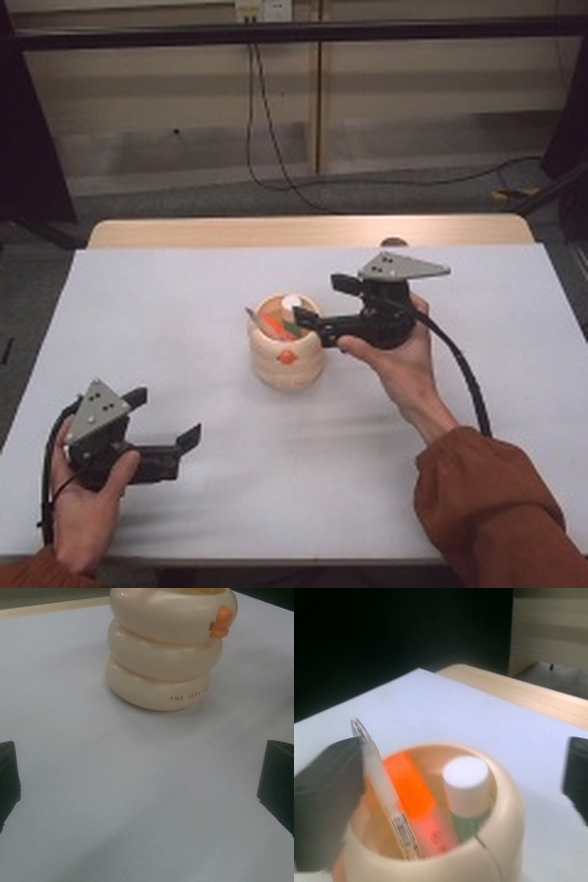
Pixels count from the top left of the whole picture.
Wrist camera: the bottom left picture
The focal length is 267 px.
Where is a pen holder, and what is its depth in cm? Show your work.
Location: (166, 656)
Edge pixels: (110, 649), (222, 649)
Size in the image = 222 - 110 = 112 px
True size ~ 9.3 cm
Distance = focal length * true size / size in the image = 267 * 9.3 / 112 = 22.2 cm
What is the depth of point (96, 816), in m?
0.166
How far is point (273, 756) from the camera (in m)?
0.084
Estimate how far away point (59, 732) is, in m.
0.217
